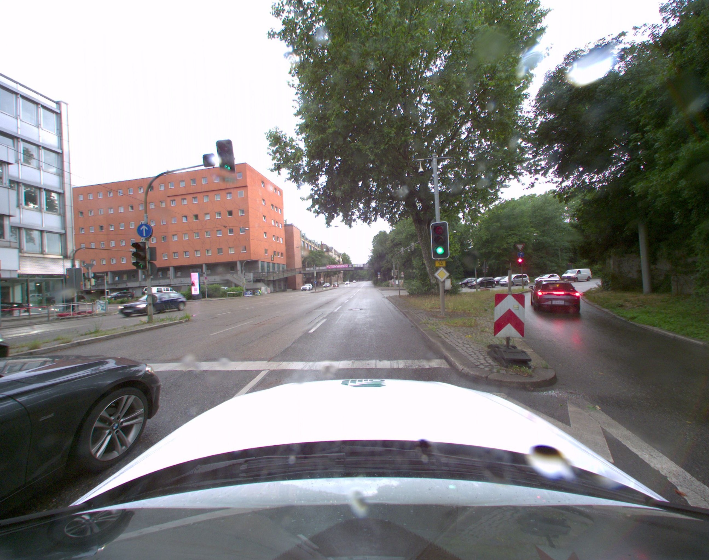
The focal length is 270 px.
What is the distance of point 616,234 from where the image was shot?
61.3 feet

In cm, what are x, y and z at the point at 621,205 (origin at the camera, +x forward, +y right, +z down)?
(1632, 1611, -442)

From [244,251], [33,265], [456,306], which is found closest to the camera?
[456,306]

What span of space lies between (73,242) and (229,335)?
2697 cm

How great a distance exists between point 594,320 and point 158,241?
245 ft

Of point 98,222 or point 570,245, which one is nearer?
point 570,245

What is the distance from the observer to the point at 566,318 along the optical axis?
10.0 meters

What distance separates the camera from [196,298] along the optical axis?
41.2 m

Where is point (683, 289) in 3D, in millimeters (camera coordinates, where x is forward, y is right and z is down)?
(13732, 16780, 558)

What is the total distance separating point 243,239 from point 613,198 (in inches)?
2252

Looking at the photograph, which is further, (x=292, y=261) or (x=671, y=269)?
(x=292, y=261)

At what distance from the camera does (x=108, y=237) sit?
62.3 meters

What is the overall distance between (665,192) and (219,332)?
13.5 metres

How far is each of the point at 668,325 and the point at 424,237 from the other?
617 inches

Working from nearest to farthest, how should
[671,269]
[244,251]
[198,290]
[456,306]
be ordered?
[456,306] < [671,269] < [198,290] < [244,251]

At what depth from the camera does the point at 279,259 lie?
228 feet

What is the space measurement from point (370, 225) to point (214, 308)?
16421mm

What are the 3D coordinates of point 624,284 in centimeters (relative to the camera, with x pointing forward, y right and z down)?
(1807, 1804, 42)

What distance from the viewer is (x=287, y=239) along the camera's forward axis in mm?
78689

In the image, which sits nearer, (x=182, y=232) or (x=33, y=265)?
(x=33, y=265)

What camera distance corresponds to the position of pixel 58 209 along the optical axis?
23146 mm

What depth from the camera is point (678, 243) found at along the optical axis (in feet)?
45.0

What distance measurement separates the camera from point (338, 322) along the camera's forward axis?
9.84 m
